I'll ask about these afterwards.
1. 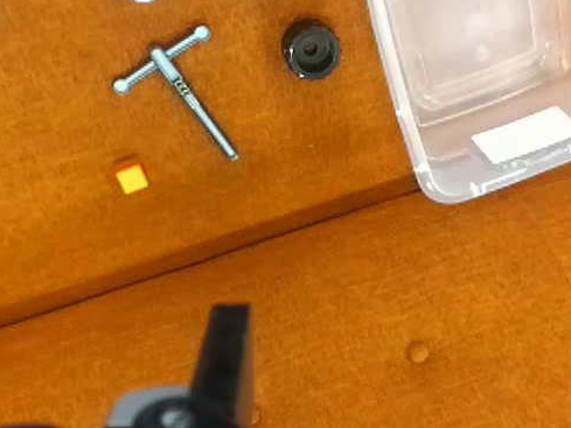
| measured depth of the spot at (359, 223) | 0.93 m |
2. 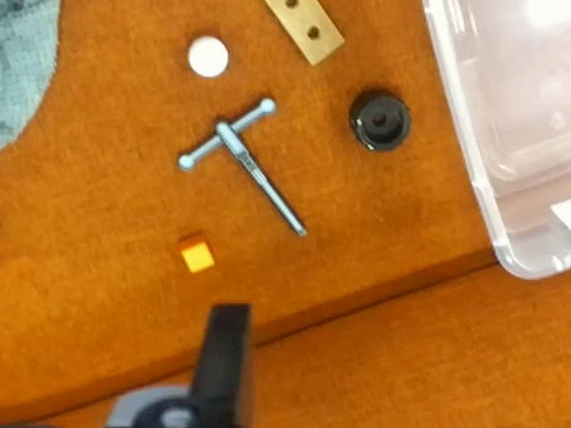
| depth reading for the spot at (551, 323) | 0.77 m |
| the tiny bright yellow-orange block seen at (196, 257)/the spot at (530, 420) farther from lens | The tiny bright yellow-orange block seen at (196, 257) |
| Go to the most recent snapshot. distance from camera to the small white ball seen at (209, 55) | 0.80 m |
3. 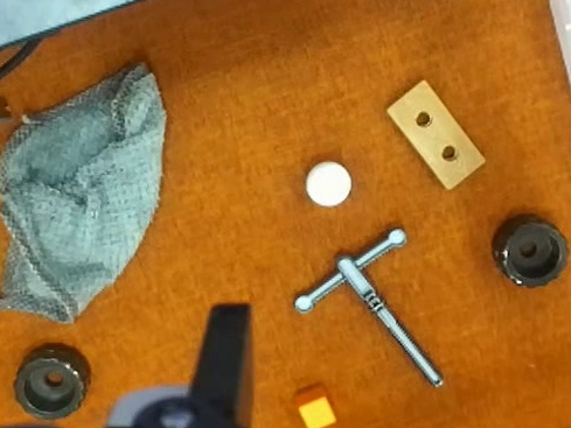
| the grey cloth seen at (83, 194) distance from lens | 0.68 m |
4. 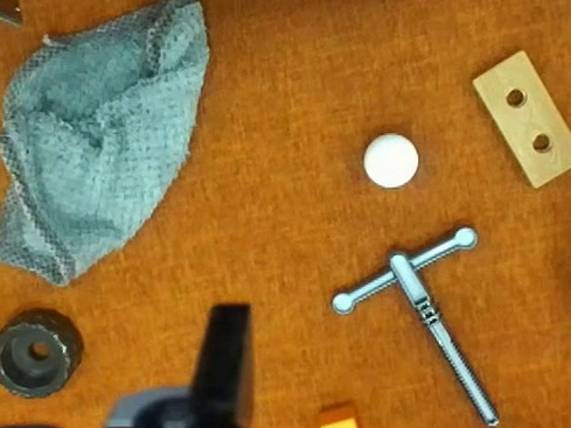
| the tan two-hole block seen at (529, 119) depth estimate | 0.56 m |
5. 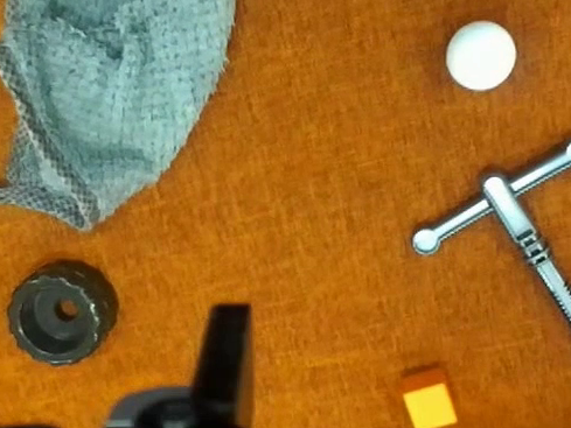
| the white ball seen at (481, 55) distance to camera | 0.43 m |
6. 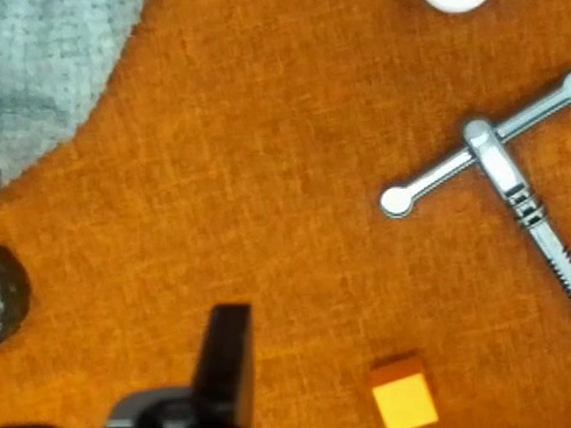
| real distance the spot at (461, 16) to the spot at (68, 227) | 0.22 m |
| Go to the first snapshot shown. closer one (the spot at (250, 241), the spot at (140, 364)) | The spot at (140, 364) |
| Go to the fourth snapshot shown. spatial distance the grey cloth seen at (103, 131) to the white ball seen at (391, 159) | 0.19 m |
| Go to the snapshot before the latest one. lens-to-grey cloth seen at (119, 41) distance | 0.47 m |
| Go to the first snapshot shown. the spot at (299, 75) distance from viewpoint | 0.87 m |
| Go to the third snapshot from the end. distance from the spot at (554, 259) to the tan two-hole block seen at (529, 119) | 0.10 m |
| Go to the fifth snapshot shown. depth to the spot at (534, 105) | 0.46 m |
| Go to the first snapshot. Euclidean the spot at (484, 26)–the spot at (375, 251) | 0.27 m |
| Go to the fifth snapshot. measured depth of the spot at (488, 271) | 0.49 m |
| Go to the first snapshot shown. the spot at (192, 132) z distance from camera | 0.92 m |
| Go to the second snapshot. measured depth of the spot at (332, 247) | 0.92 m |
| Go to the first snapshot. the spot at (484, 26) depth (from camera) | 0.90 m |
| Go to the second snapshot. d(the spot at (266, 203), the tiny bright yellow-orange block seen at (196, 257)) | 0.09 m |
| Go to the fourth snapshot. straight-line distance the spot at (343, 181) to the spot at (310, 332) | 0.11 m |
